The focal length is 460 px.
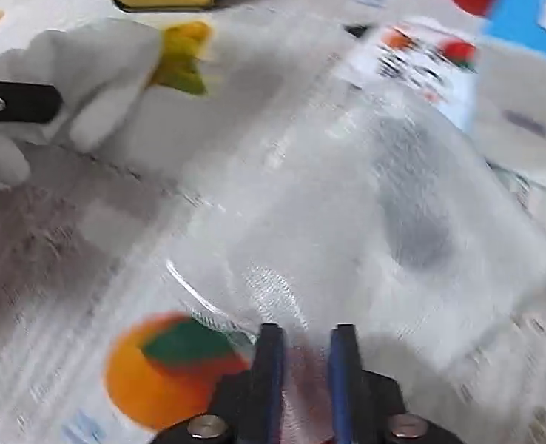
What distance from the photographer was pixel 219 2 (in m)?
0.246

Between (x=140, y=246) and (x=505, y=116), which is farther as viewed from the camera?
(x=140, y=246)

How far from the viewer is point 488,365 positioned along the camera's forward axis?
11.8 cm

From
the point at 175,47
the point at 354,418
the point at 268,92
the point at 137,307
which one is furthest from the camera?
the point at 175,47

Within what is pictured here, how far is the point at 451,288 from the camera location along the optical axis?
0.132 meters

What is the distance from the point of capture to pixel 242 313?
0.141 meters

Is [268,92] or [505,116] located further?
[268,92]

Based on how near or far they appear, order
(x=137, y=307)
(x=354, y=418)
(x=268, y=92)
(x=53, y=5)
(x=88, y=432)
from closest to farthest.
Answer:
(x=354, y=418) → (x=88, y=432) → (x=137, y=307) → (x=268, y=92) → (x=53, y=5)

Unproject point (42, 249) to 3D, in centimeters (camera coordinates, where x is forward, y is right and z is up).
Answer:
(17.3, -9.6, -1.1)

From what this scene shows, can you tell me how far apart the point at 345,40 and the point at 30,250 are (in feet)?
0.565

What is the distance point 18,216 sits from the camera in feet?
0.609

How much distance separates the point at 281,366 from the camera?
10.5cm

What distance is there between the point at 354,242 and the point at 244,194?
0.147 feet

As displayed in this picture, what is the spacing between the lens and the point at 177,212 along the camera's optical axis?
6.62 inches

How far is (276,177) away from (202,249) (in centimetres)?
3.7

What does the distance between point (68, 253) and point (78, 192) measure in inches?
1.19

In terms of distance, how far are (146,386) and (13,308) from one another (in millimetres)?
71

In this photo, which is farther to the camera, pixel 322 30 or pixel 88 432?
pixel 322 30

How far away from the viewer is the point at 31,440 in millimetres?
130

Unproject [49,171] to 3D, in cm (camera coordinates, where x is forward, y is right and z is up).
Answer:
(19.6, -10.5, 2.4)

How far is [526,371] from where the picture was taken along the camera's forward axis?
4.48 inches

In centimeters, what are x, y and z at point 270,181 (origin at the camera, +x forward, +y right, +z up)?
(16.5, -0.1, 1.5)
